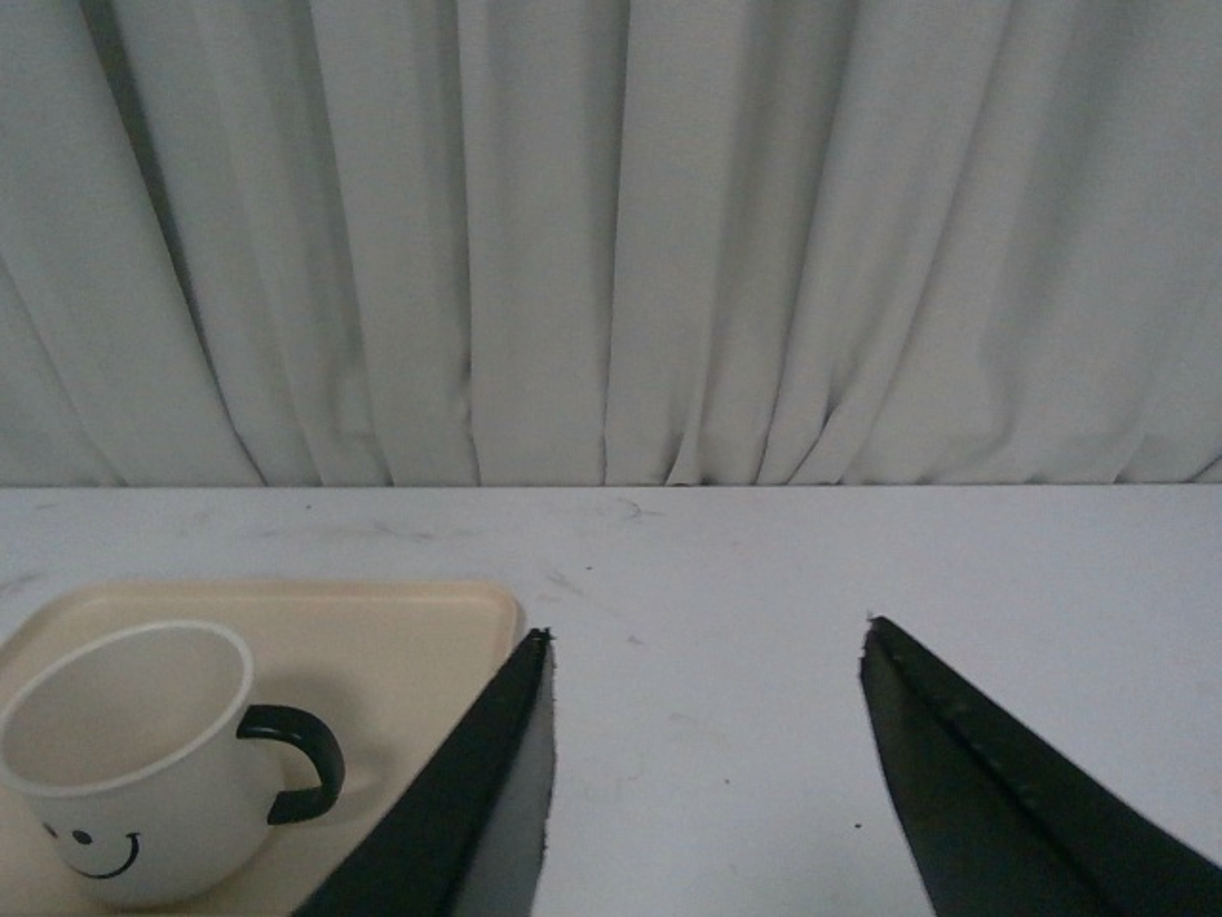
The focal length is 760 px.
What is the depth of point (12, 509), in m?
0.599
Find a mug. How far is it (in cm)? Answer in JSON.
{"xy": [138, 820], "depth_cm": 28.3}
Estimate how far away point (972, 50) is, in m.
0.420
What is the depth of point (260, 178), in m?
0.451
